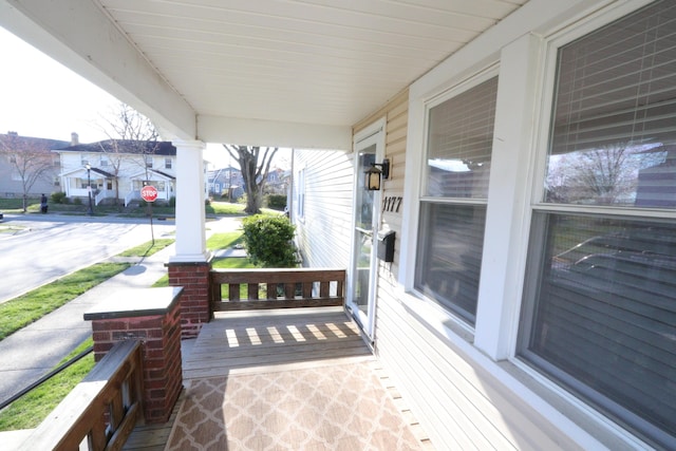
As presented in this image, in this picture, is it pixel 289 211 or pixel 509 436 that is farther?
pixel 289 211

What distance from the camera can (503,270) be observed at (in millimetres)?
1388

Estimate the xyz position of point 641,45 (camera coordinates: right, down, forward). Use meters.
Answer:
(0.99, -0.58, 0.97)

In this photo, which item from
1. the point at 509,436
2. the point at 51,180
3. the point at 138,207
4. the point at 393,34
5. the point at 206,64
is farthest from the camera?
the point at 51,180

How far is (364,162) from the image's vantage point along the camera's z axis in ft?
11.5

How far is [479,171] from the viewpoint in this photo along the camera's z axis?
1655 millimetres

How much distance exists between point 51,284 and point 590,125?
8714 millimetres

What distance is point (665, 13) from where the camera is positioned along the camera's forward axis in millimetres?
915

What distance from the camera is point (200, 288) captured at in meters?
3.42

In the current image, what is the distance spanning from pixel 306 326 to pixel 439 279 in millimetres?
1989

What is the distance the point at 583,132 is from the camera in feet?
3.67

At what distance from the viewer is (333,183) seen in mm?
4891

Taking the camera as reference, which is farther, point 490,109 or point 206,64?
point 206,64

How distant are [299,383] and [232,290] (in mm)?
1635

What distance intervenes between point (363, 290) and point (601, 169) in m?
2.78

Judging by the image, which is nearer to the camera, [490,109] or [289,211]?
[490,109]

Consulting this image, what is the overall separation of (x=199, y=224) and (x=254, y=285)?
3.32 feet

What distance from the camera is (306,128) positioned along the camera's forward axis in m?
3.61

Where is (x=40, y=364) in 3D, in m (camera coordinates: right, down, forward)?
(-3.43, 1.61, 3.44)

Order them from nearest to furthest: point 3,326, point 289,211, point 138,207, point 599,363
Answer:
point 599,363, point 3,326, point 289,211, point 138,207

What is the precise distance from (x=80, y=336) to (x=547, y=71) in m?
5.76

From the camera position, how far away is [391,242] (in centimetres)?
258

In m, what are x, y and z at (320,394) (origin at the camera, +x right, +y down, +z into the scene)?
(-0.14, 1.34, 2.37)
